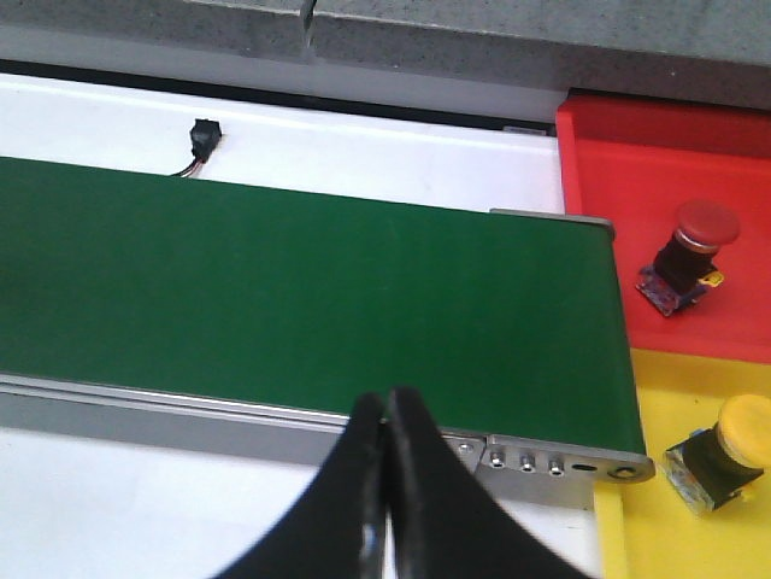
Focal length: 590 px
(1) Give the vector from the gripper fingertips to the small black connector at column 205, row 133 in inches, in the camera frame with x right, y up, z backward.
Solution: (-5.9, 5.9, -15.0)
